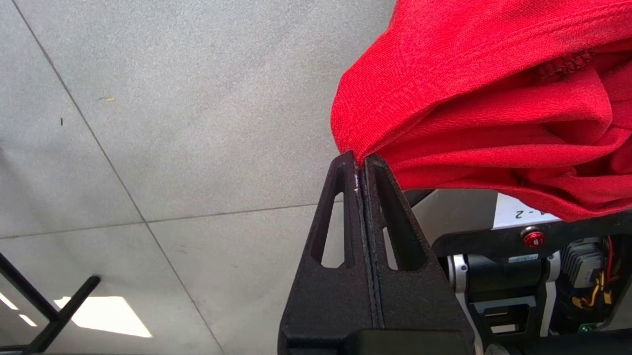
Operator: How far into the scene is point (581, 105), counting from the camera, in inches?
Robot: 6.1
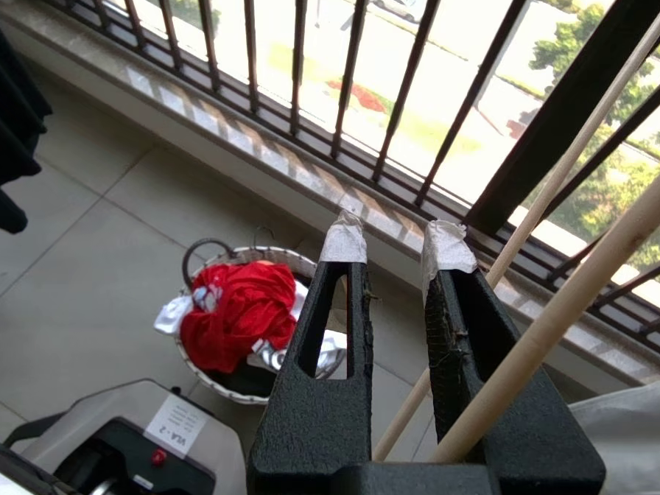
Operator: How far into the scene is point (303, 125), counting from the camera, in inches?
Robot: 49.6
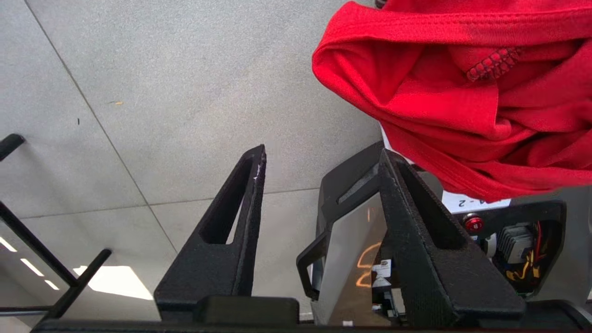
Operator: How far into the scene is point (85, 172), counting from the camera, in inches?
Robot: 26.9
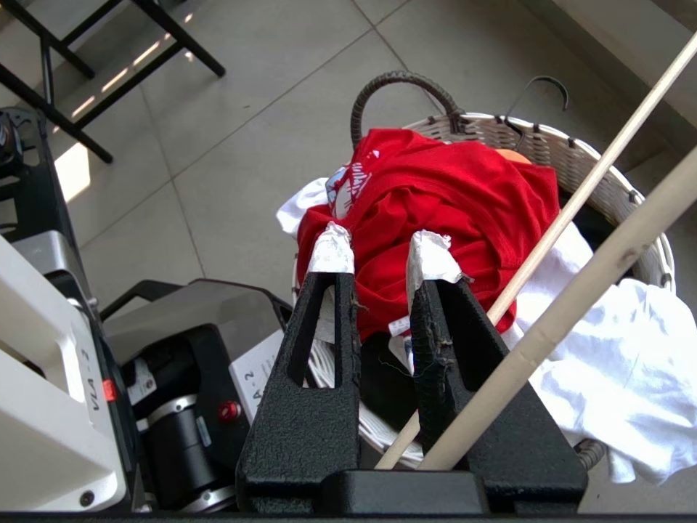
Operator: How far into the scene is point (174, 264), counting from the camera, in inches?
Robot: 42.4
